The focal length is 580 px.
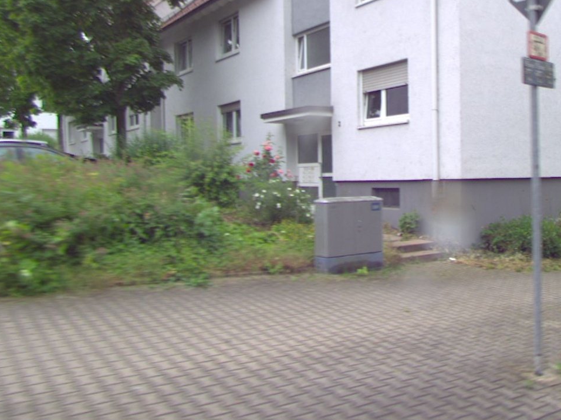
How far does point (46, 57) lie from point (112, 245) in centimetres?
1024

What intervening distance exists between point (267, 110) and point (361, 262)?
882 cm

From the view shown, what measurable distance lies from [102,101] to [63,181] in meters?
9.85

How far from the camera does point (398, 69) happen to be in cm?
1217

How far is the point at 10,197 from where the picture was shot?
7.81 metres

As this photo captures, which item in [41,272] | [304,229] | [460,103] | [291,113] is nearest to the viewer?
[41,272]

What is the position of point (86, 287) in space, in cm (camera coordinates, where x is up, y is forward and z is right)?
(-87, 724, -222)

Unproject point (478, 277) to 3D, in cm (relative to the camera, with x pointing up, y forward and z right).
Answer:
(-101, 860, 303)

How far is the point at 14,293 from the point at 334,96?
29.4 feet

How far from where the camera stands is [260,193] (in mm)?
11020

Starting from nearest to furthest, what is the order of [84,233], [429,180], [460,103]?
[84,233], [460,103], [429,180]

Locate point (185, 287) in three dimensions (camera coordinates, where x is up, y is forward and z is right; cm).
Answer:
(-91, 739, -113)

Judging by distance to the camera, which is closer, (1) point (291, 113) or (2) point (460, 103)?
(2) point (460, 103)

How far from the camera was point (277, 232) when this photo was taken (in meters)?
9.93

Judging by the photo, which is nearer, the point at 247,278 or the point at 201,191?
the point at 247,278

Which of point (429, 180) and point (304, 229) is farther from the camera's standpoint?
point (429, 180)

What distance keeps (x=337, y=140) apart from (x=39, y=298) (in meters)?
8.68

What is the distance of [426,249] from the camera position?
1044 cm

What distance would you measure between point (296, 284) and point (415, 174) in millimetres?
4968

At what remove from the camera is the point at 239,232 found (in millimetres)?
9697

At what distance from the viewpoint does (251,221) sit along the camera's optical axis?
11.5 meters

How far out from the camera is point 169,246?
842cm

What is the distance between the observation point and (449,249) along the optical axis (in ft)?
34.5
